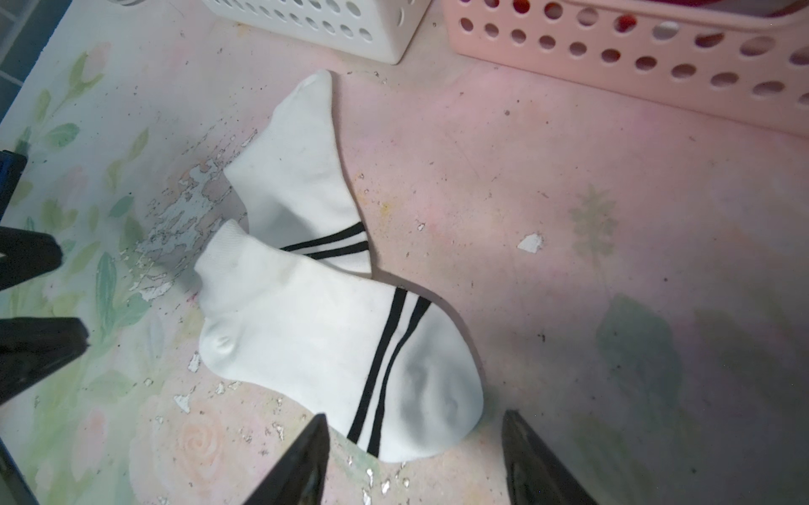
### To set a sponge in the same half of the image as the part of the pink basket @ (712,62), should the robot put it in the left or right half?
Right.

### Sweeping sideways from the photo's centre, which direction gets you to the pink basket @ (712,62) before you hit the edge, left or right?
Right.

